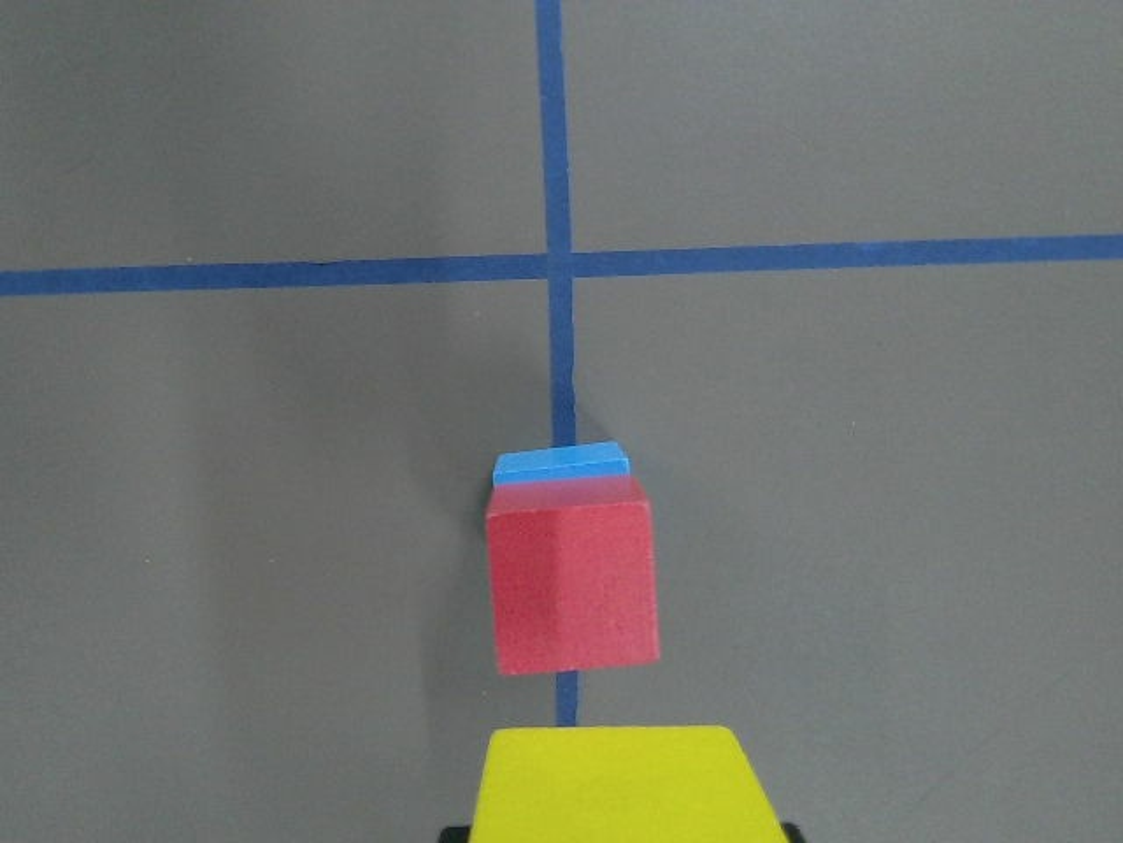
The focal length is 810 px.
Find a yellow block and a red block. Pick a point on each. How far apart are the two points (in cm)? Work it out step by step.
Yellow block: pixel (615, 784), depth ≈ 14.3 cm
Red block: pixel (571, 582), depth ≈ 24.9 cm
Offset in the image plane ≈ 1.6 cm
Depth offset = 24.9 - 14.3 = 10.6 cm
Total distance = √(offset in the image plane² + depth offset²) = √(1.6² + 10.6²) = 10.7 cm
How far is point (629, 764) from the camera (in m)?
0.148
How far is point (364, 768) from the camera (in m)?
0.350
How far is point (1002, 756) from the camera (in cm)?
35.3
